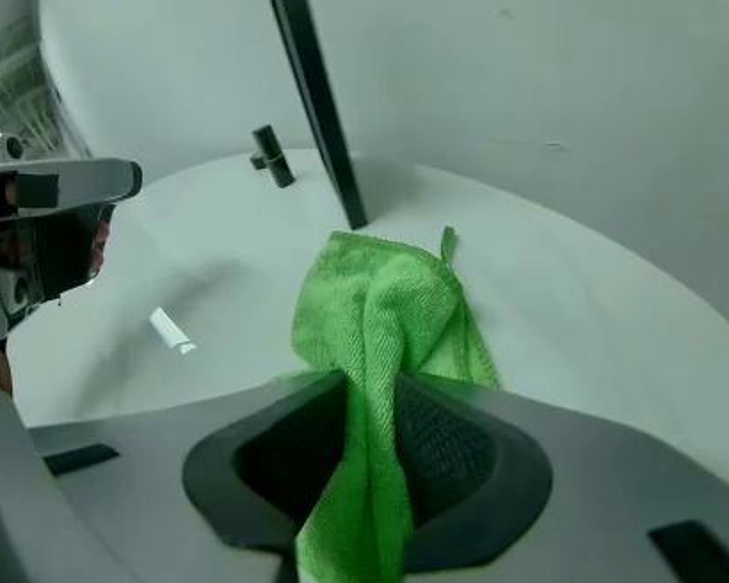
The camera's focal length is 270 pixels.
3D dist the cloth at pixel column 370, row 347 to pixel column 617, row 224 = 0.309 metres
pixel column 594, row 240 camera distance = 0.138 metres
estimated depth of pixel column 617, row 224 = 0.221 metres
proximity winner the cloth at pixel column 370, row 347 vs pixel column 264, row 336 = the cloth at pixel column 370, row 347
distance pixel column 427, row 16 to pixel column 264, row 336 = 0.313 metres
